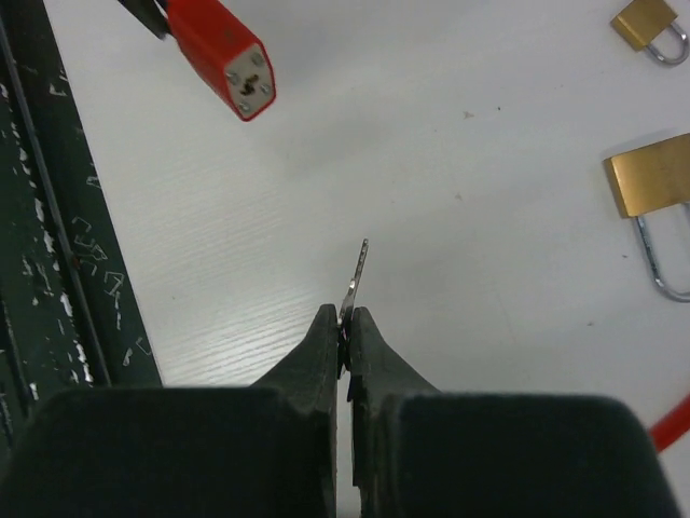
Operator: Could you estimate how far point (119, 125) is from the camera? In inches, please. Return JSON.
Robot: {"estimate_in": 11.8}
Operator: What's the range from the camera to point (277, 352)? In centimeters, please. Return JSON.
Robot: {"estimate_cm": 28.8}
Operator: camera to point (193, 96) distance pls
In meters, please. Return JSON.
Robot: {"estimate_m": 0.304}
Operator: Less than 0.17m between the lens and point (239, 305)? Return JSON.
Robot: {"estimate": false}
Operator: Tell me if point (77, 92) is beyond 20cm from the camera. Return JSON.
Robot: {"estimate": true}
